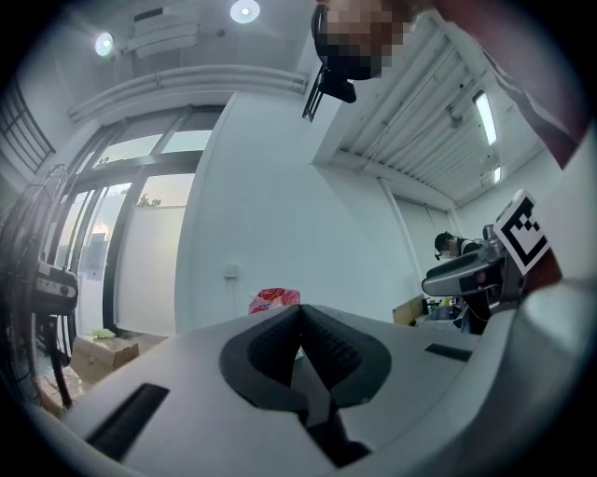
[INFO] far object pixel (368, 155) vs pixel (326, 229): pixel (368, 155)
[INFO] far object pixel (209, 128) vs pixel (320, 238): pixel (209, 128)
[INFO] far object pixel (246, 130) vs pixel (424, 218): pixel (424, 218)
[INFO] distance between pixel (209, 128) and pixel (326, 229) (feet): 8
[INFO] pixel (316, 284) camera range (feet): 3
[INFO] pixel (246, 130) to pixel (424, 218) straight line (feet): 12
